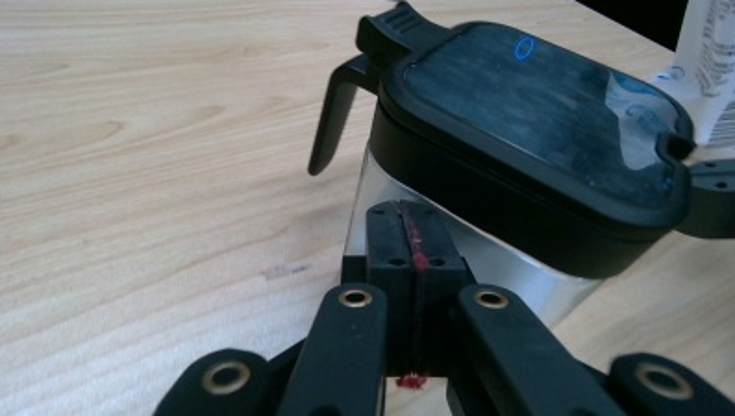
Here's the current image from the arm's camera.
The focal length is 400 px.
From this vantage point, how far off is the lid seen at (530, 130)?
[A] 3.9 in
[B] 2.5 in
A
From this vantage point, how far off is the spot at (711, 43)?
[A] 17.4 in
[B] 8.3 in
B
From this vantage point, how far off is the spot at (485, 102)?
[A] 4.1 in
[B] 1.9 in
A
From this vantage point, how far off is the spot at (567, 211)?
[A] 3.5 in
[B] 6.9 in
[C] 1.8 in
A
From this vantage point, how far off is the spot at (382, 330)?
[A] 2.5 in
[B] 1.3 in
A
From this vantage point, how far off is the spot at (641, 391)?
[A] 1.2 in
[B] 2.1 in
B
